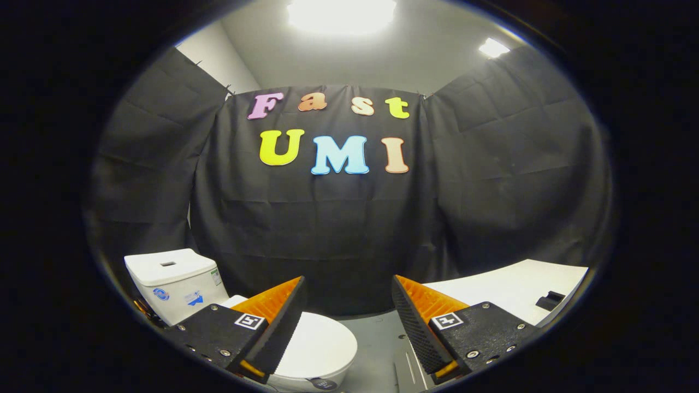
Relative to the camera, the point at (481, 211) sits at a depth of 82.5 centimeters.
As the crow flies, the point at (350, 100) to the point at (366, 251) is 133.0 centimeters.
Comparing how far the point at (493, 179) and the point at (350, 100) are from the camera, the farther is the point at (350, 100).
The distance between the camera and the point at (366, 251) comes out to 107.2 centimeters.
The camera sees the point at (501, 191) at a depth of 71.9 centimeters.
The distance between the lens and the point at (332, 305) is 100.3 centimeters.
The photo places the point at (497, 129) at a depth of 72.1 centimeters.
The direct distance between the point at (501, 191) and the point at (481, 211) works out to 17.6 centimeters.
